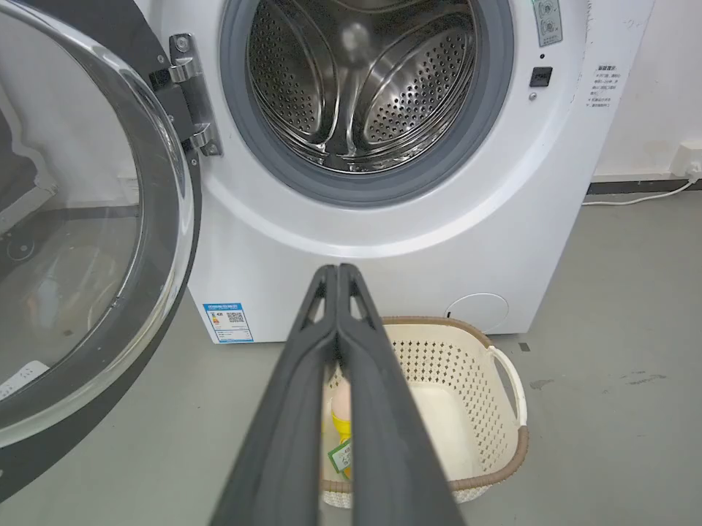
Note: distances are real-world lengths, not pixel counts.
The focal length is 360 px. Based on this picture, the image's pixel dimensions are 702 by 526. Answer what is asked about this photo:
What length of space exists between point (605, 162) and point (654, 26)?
35.5cm

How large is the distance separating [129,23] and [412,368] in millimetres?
595

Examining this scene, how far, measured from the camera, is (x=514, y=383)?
1.464 ft

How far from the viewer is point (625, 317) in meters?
0.74

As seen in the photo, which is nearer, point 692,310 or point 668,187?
point 692,310

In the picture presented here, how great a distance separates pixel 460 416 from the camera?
0.58 m

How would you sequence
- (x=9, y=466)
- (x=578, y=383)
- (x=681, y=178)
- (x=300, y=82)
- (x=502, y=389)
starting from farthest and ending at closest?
(x=681, y=178) > (x=300, y=82) > (x=578, y=383) > (x=502, y=389) > (x=9, y=466)

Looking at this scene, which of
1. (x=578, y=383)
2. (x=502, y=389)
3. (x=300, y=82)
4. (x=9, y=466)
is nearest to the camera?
(x=9, y=466)

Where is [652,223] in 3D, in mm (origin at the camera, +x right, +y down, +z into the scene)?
(847, -112, 983)

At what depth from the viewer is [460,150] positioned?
0.47m

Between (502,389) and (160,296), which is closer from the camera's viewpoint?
(160,296)

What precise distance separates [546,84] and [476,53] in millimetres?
93

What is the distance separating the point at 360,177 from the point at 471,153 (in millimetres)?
156

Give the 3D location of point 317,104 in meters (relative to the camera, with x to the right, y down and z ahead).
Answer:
(-0.077, -0.353, 0.776)

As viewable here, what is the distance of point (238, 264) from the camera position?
56.2 cm

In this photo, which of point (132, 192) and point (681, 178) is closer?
point (132, 192)

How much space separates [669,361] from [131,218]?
35.54 inches

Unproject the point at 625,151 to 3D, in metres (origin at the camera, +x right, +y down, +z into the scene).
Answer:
(0.798, -0.325, 1.013)

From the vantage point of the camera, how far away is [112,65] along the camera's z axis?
228 millimetres

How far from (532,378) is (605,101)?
1.528 feet

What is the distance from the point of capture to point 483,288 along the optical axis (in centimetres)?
60.3

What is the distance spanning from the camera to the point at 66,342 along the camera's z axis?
308 mm

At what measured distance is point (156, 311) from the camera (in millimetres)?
308
